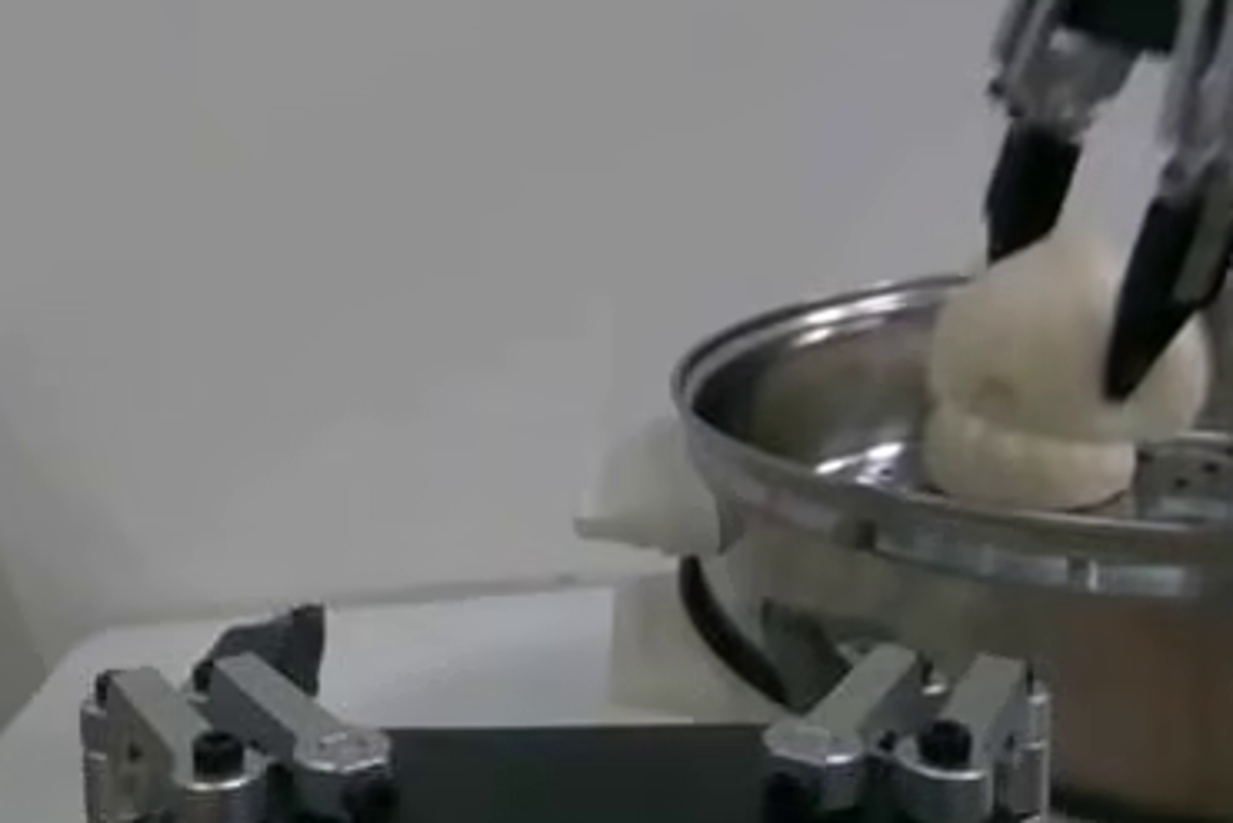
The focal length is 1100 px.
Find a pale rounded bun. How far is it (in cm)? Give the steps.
Pixel: (1024, 321)
Opposite edges: (1058, 438), (1091, 238)
Size in the image = √((1091 − 1058)² + (438 − 238)²) = 203 px
Actual size ≈ 5.7 cm
Depth = focal length × actual size / size in the image = 1100 × 5.7 / 203 = 30.9 cm
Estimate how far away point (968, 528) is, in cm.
24.0
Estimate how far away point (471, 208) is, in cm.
67.2
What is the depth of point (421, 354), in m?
0.697
